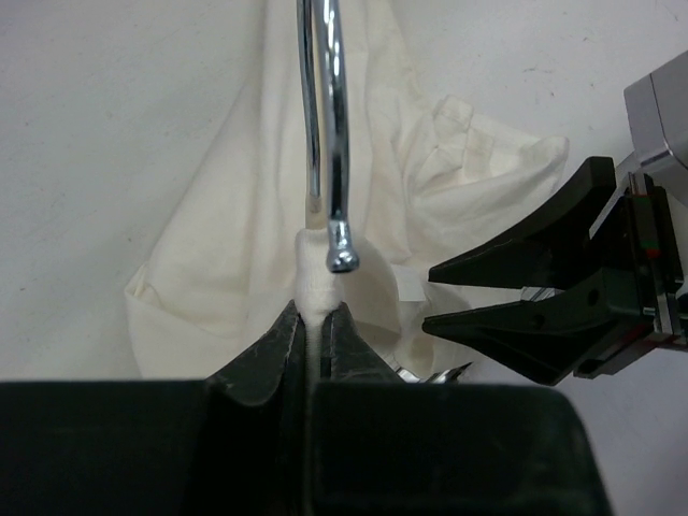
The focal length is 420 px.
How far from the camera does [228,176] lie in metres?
0.38

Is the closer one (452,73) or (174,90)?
(174,90)

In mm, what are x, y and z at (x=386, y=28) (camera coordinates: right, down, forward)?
(50, -231, 414)

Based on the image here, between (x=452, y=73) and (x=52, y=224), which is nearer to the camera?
(x=52, y=224)

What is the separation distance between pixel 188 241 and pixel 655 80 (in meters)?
0.32

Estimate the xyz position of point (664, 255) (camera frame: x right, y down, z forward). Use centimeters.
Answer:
(13.4, -0.3, 17.0)

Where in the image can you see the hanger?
[338,161]

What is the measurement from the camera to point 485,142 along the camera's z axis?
437 millimetres

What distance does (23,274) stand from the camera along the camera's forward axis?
0.36m

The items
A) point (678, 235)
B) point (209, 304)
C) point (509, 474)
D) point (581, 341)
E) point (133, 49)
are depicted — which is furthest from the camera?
point (133, 49)

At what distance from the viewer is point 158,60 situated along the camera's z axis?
397mm

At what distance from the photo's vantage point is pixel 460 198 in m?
0.42

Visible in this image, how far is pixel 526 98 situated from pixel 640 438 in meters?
0.37

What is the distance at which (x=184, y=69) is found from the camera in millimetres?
400

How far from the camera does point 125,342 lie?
362mm

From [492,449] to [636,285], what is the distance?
172 mm

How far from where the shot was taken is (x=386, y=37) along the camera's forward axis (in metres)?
0.41

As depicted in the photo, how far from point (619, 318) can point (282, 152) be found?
0.955 ft
